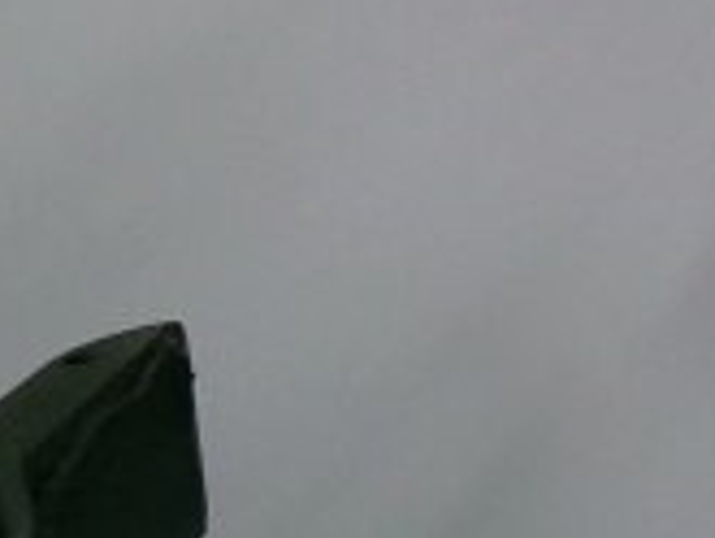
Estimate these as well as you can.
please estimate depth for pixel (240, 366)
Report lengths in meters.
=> approximately 0.193 meters
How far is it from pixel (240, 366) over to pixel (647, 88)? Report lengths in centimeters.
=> approximately 11.7 centimeters
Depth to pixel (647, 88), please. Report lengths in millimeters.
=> approximately 223 millimeters
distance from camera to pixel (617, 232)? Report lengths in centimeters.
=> approximately 20.4 centimeters
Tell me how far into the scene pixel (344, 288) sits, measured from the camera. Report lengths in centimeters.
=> approximately 20.0 centimeters
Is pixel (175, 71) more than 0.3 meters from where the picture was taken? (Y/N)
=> N
